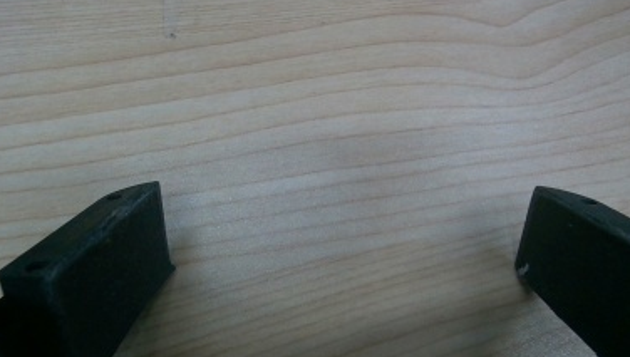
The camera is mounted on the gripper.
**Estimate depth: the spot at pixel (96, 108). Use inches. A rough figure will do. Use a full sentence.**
From the lens, the spot at pixel (96, 108) is about 5 inches away.

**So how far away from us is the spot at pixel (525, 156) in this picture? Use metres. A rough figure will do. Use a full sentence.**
Measured from the camera, the spot at pixel (525, 156) is 0.11 metres away.

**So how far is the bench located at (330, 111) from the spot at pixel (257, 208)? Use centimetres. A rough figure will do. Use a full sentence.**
The spot at pixel (257, 208) lies at a distance from the bench located at (330, 111) of about 4 centimetres.

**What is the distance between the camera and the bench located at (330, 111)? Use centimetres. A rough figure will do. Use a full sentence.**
In this image, the depth of the bench located at (330, 111) is roughly 12 centimetres.

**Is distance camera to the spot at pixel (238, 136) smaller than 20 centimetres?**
Yes.

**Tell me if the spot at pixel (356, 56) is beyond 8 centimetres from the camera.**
Yes.

